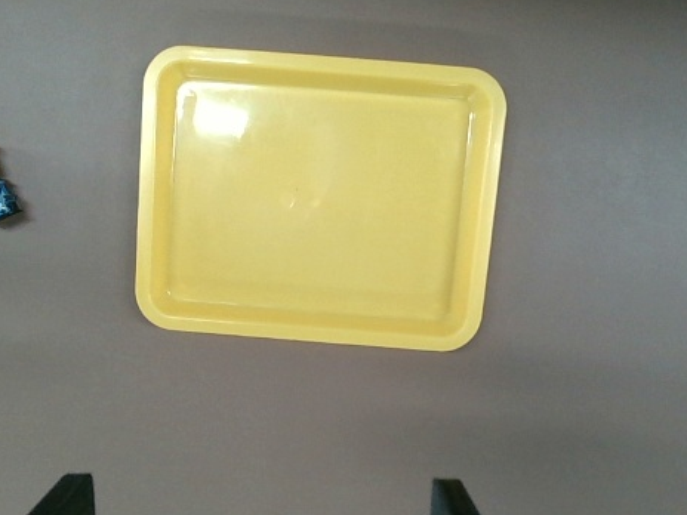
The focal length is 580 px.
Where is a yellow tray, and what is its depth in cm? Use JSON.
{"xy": [162, 191], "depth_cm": 55.4}
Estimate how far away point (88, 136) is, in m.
0.561
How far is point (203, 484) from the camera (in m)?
0.602
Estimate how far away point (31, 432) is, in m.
0.600
